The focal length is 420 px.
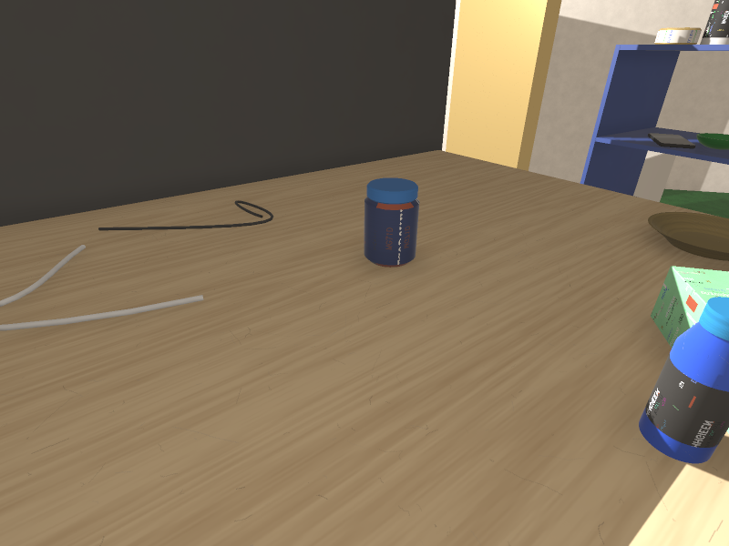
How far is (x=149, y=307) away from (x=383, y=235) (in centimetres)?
25.8

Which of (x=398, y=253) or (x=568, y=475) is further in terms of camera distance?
(x=398, y=253)

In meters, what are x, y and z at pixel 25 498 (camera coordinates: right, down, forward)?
(-0.199, 0.132, 0.244)

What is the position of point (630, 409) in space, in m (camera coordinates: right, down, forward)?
(0.198, 0.101, 0.309)

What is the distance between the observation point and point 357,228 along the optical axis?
2.018 feet

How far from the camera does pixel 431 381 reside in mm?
333

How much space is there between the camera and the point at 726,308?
0.240m

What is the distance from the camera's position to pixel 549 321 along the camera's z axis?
40.8 centimetres

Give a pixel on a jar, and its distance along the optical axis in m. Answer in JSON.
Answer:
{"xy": [391, 221], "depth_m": 0.473}

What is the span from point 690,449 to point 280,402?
0.275 metres

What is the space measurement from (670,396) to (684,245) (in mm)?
369

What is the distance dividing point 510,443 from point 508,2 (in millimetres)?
2337

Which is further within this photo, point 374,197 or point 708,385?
point 374,197

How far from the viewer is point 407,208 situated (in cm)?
47.0

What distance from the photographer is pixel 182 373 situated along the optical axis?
339 millimetres

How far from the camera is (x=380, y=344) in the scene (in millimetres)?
374

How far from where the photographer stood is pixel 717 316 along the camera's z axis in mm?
236

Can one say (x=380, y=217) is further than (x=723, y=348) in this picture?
Yes
